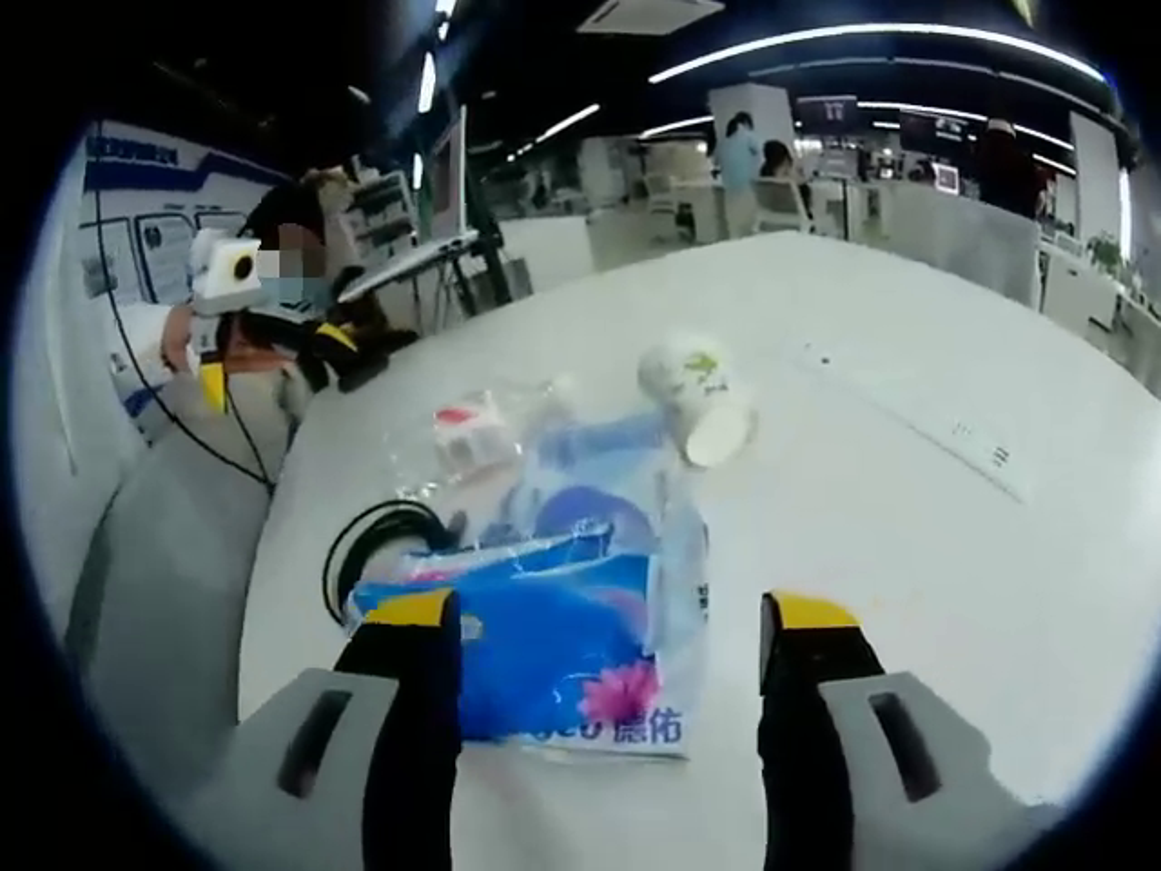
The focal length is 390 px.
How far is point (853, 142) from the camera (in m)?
1.978
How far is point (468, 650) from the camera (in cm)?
14.0
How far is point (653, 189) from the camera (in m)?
4.275
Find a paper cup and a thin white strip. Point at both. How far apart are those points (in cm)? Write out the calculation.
Paper cup: at (686, 376), depth ~ 24.4 cm
Thin white strip: at (702, 118), depth ~ 352.9 cm
Offset in the image plane ~ 393.9 cm
Depth offset = 352.9 - 24.4 = 328.5 cm
Distance = sqrt(offset in the image plane**2 + depth offset**2) = sqrt(393.9**2 + 328.5**2) = 512.9 cm
